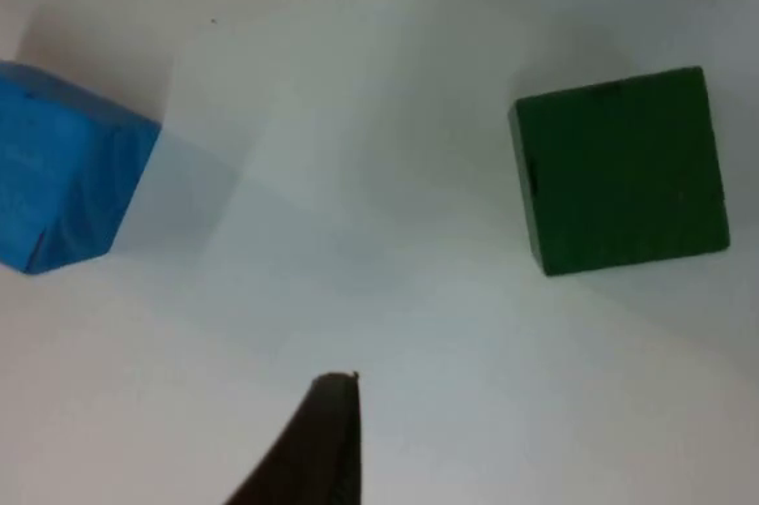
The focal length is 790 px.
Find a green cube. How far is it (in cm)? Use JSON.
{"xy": [615, 168], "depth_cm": 20.7}
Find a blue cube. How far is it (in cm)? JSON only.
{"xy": [55, 166], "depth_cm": 22.1}
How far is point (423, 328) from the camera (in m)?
0.263
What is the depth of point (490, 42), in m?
0.255
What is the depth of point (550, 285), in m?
0.258
